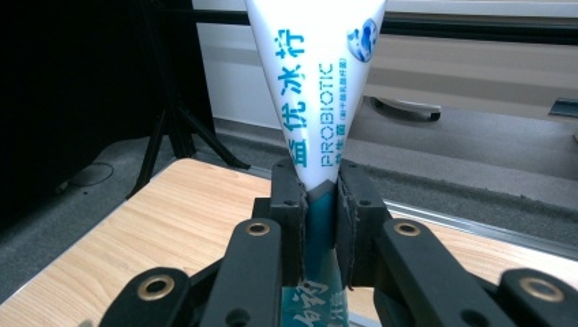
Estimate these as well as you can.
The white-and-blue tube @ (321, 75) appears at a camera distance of 7.8 centimeters.
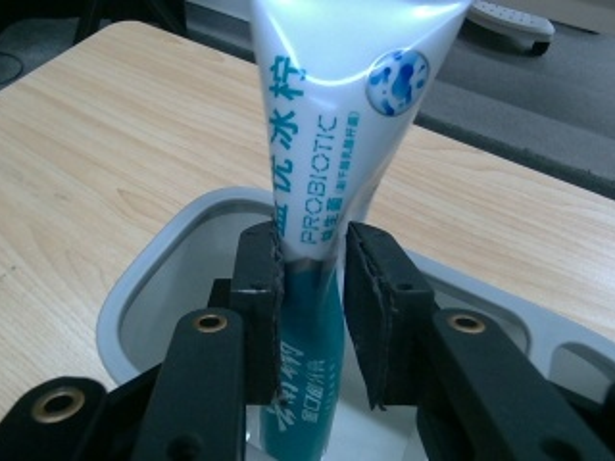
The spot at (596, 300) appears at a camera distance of 26.8 centimeters.
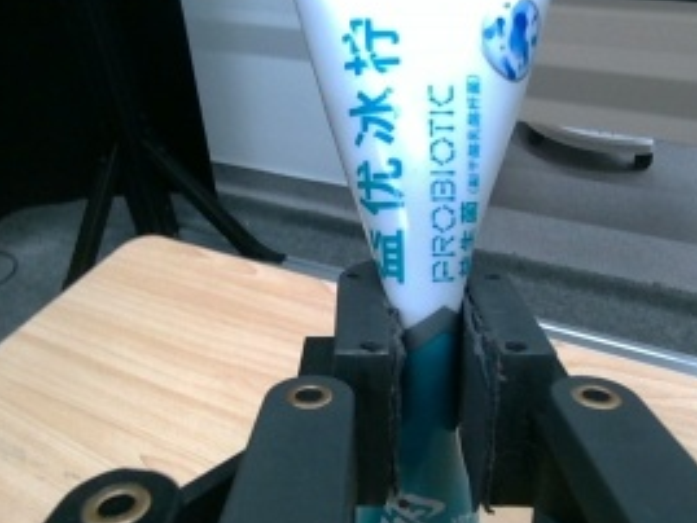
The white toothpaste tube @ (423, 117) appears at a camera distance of 7.8 centimeters.
